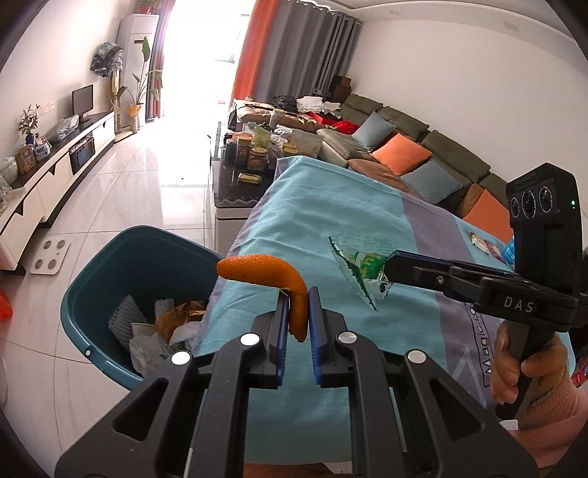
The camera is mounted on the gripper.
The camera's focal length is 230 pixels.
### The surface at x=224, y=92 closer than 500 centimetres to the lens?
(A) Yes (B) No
A

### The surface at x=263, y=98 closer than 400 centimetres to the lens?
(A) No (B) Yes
B

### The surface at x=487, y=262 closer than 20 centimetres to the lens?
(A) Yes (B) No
B

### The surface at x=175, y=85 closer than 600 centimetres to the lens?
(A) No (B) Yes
B

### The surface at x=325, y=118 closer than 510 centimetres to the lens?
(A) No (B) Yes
B

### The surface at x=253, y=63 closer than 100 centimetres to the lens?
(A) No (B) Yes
A

